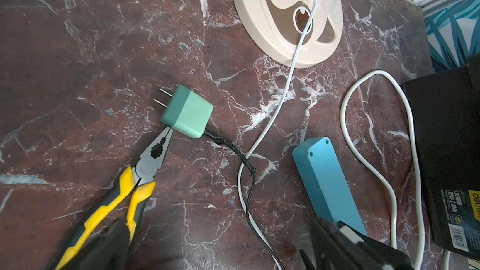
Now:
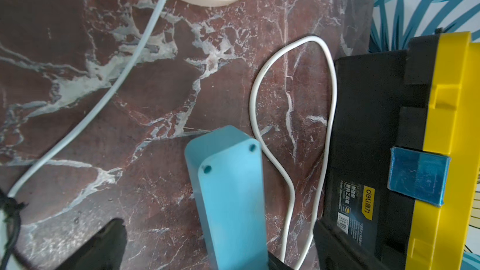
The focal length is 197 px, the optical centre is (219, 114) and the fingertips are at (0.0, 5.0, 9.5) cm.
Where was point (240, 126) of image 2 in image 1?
[336, 138]
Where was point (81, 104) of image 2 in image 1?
[260, 126]
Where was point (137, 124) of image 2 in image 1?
[282, 136]
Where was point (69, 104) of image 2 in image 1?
[256, 126]
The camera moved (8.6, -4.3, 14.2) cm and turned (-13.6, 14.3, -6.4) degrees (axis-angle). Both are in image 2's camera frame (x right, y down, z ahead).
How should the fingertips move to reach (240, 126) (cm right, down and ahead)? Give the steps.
In image 1: (336, 138)
Lens distortion: small
With the camera's turn undone = (336, 138) rotated by (13.6, -14.3, 6.4) degrees = (276, 100)
Shift in x = 276 - 240 = 36 px
Pixels from centre = 276 - 219 = 57 px
Depth = (focal length · move right - pixels from centre · move ahead) / shift = (197 · 8.6 - 57 · 14.2) / 36 = (1694.2 - 809.4) / 36 = 884.8 / 36 = 24.6 cm
Right of the camera = (x - centre x) · depth / focal length = (240 - 219) · 24.6 / 197 = 2.6 cm
Down from the camera = (y - centre y) · depth / focal length = (126 - 114) · 24.6 / 197 = 1.5 cm
Offset = (right, down, depth) - fingertips = (2.6, 1.5, 24.6) - (0.0, 5.0, 9.5) = (2.6, -3.5, 15.1) cm
Would the fingertips close on that exact spot? no
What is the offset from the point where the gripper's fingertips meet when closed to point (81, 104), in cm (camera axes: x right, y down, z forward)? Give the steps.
In image 1: (260, 126)
Lens distortion: small
With the camera's turn undone = (260, 126) rotated by (13.6, -14.3, 6.4) degrees = (211, 81)
Shift in x = 211 - 81 = 130 px
Pixels from centre = 211 - 219 = -8 px
Depth = (focal length · move right - pixels from centre · move ahead) / shift = (197 · 8.6 - (-8) · 14.2) / 130 = (1694.2 - (-113.6)) / 130 = 1807.8 / 130 = 13.9 cm
Right of the camera = (x - centre x) · depth / focal length = (81 - 219) · 13.9 / 197 = -9.7 cm
Down from the camera = (y - centre y) · depth / focal length = (104 - 114) · 13.9 / 197 = -0.7 cm
Offset = (right, down, depth) - fingertips = (-9.7, -0.7, 13.9) - (0.0, 5.0, 9.5) = (-9.7, -5.7, 4.4) cm
Would the fingertips close on that exact spot? no
